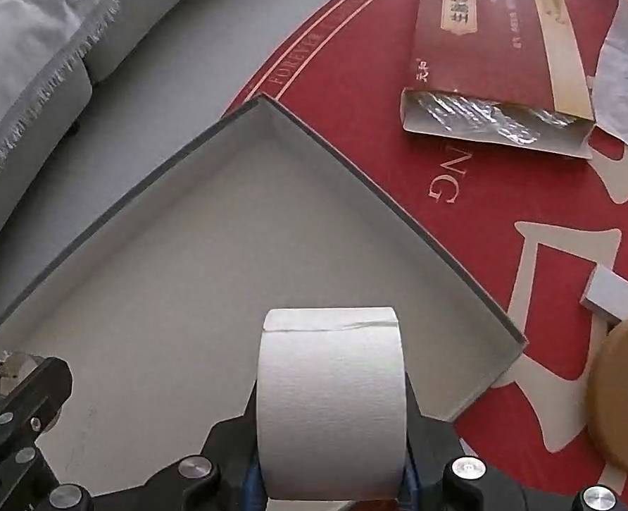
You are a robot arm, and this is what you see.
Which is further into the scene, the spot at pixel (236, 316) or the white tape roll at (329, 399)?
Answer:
The spot at pixel (236, 316).
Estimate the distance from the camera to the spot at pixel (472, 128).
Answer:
Roughly 22.9 centimeters.
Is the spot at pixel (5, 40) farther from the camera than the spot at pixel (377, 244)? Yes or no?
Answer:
Yes.
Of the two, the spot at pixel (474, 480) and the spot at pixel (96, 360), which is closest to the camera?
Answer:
The spot at pixel (474, 480).
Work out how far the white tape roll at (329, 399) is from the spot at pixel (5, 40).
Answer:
Roughly 83.1 centimeters.
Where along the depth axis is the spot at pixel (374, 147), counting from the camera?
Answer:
Roughly 26.3 centimeters.
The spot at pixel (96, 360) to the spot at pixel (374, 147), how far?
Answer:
Roughly 21.5 centimeters.
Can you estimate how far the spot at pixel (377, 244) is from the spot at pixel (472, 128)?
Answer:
Roughly 8.7 centimeters.
